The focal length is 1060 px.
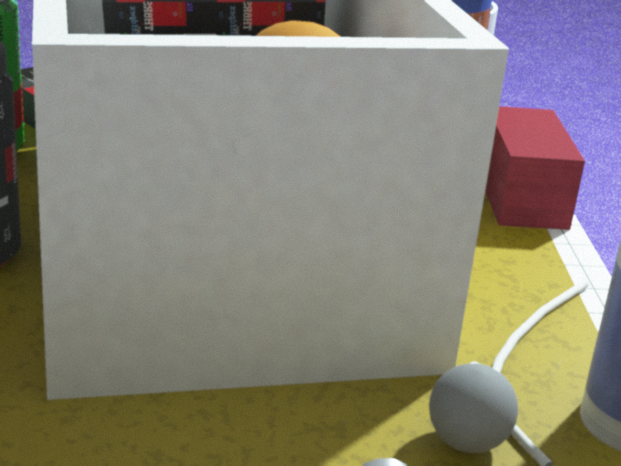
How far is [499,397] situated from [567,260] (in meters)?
0.218

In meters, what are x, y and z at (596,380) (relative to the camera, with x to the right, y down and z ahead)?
(0.133, 0.069, 0.494)

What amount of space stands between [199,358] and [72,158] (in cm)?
11.7

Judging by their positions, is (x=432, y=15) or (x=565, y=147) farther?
(x=565, y=147)

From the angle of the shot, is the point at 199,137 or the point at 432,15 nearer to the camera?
the point at 199,137

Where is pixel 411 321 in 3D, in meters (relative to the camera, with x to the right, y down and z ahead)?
(0.049, 0.043, 0.517)

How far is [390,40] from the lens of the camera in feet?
1.499

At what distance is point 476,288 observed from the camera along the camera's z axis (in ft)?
2.025

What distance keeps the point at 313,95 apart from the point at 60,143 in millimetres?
107

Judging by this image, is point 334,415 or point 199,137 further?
point 334,415

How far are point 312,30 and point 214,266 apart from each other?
141 millimetres

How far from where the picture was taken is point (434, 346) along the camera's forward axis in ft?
1.727

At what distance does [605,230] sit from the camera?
84.94 inches

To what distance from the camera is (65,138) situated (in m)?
0.436

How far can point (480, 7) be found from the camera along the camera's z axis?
67.3cm

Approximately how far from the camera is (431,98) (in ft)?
1.519

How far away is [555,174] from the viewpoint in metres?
0.678

